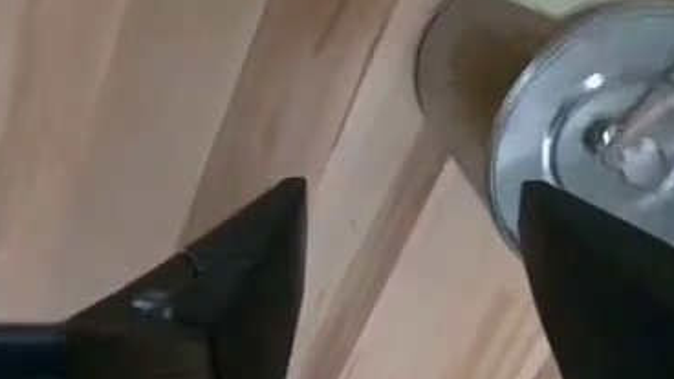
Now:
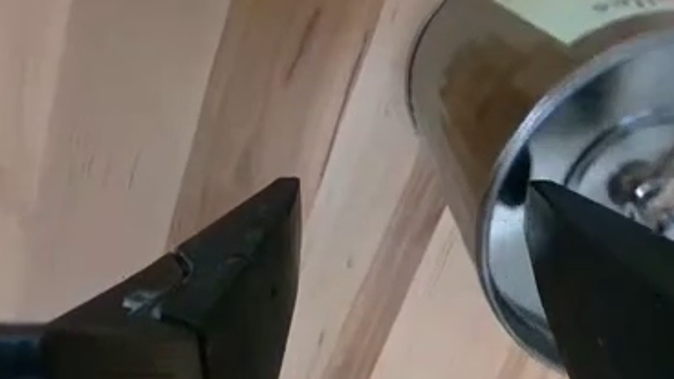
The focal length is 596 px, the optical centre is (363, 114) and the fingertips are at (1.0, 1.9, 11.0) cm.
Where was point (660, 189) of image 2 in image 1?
[622, 133]
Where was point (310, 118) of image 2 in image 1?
[332, 88]
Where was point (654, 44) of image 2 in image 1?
[621, 18]
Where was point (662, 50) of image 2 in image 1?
[626, 24]
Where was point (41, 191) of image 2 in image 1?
[88, 145]
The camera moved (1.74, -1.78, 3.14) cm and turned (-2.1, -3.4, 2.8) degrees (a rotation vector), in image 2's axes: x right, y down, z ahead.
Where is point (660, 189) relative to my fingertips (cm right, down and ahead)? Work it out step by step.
In image 1: (622, 133)
Lens distortion: small
Without the rotation = (622, 133) rotated by (2.1, 3.4, -2.8) degrees = (665, 97)
Parallax in y = 97 - 189 = -92 px
Pixels from centre = 97 - 114 = -17 px
Depth = (focal length * move down - pixels from centre * move ahead) / parallax = (596 * (-1.78) - (-17) * 3.14) / (-92) = (-1060.88 - (-53.38)) / (-92) = -1007.5 / (-92) = 11.0 cm
Right of the camera = (x - centre x) * depth / focal length = (660 - 363) * 11.0 / 596 = 5.5 cm
Down from the camera = (y - centre y) * depth / focal length = (189 - 114) * 11.0 / 596 = 1.4 cm
Offset = (right, down, depth) - fingertips = (5.5, 1.4, 11.0) - (1.0, 1.9, 11.0) = (4.5, -0.5, 0.0) cm
Would closing now pinch that exact spot? maybe
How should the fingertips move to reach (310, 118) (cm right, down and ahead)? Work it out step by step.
In image 1: (332, 88)
Lens distortion: small
Without the rotation = (332, 88) rotated by (2.1, 3.4, -2.8) degrees = (366, 67)
Parallax in x = 366 - 310 = 56 px
Pixels from centre = 366 - 363 = 3 px
Depth = (focal length * move right - pixels from centre * move ahead) / parallax = (596 * 1.74 - 3 * 3.14) / 56 = (1037.04 - 9.42) / 56 = 1027.62 / 56 = 18.4 cm
Right of the camera = (x - centre x) * depth / focal length = (310 - 363) * 18.4 / 596 = -1.6 cm
Down from the camera = (y - centre y) * depth / focal length = (118 - 114) * 18.4 / 596 = 0.1 cm
Offset = (right, down, depth) - fingertips = (-1.6, 0.1, 18.4) - (1.0, 1.9, 11.0) = (-2.6, -1.8, 7.4) cm
Would closing now pinch that exact spot? no
